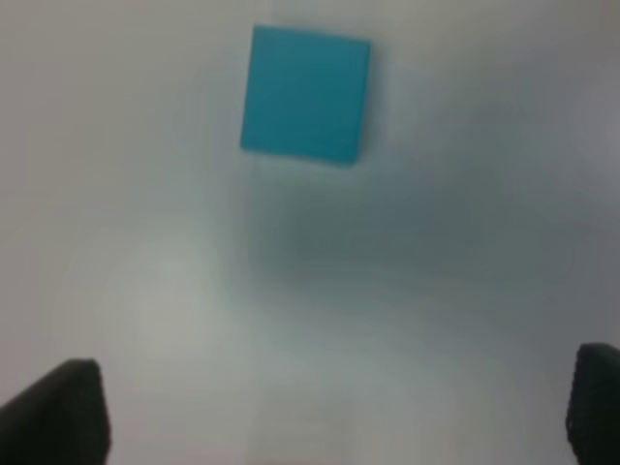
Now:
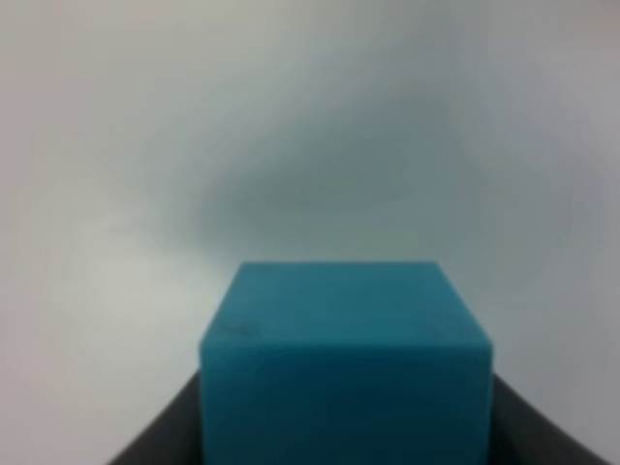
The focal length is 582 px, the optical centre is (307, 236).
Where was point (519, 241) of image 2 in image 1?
[430, 152]
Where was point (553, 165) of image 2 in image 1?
[461, 86]
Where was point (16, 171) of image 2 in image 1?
[15, 57]
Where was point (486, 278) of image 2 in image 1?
[400, 183]
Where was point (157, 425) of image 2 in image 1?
on the gripper
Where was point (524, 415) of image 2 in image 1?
on the gripper
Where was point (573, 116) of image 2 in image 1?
[479, 45]
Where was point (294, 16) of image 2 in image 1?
out of view
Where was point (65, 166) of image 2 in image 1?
[53, 55]
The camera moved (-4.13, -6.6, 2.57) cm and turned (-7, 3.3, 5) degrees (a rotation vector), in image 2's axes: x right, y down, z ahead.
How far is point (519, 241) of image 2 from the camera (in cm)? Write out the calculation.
Same point in image 1: (430, 152)
Lens distortion: small
Without the rotation = (430, 152) rotated by (7, -3.3, -5) degrees = (387, 70)
Shift in y = 70 - 241 = -171 px
Pixels from centre = 70 - 236 = -166 px
Depth = (focal length * move down - pixels from centre * move ahead) / shift = (582 * (-6.6) - (-166) * 2.57) / (-171) = (-3841.2 - (-426.62)) / (-171) = -3414.58 / (-171) = 20.0 cm
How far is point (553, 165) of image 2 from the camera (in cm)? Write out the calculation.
Same point in image 1: (461, 86)
Lens distortion: small
Without the rotation = (461, 86) rotated by (7, -3.3, -5) degrees = (414, -2)
Shift in y = -2 - 165 = -167 px
Pixels from centre = -2 - 236 = -238 px
Depth = (focal length * move down - pixels from centre * move ahead) / shift = (582 * (-6.6) - (-238) * 2.57) / (-167) = (-3841.2 - (-611.66)) / (-167) = -3229.54 / (-167) = 19.3 cm
